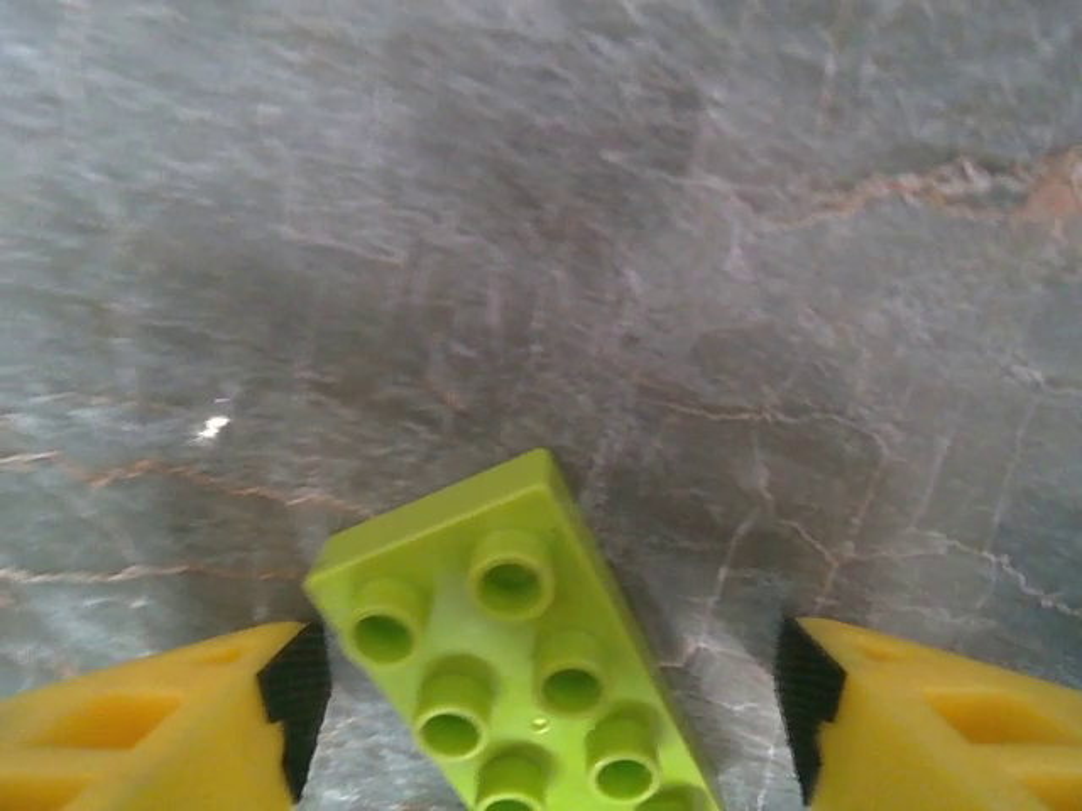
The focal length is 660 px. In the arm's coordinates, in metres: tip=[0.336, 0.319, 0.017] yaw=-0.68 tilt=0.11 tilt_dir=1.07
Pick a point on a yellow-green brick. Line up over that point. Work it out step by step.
Yellow-green brick: pixel (509, 674)
Going straight down, the gripper lands at: (550, 648)
Gap right in the picture ≈ -0.005 m
Gap up in the picture ≈ 0.005 m, after correcting for the viewing angle (in raw pixels, the point is below the landing spot)
Picture right, in the arm's axes = (cos(yaw), sin(yaw)) = (cos(-0.68), sin(-0.68)) = (0.778, -0.629)
Picture up, in the arm's axes = (-sin(yaw), cos(yaw)) = (0.629, 0.778)
Move = gap right × picture right + gap up × picture up = -0.005 × (0.778, -0.629) + 0.005 × (0.629, 0.778) = (-0.001, 0.007) m
Target = tip + move = (0.336, 0.319) + (-0.001, 0.007) = (0.335, 0.326) m
Length of the move = √((-0.001)² + 0.007²) = 0.007 m
Lined up before the move (within 0.02 m)? 0.007 < 0.02, so yes
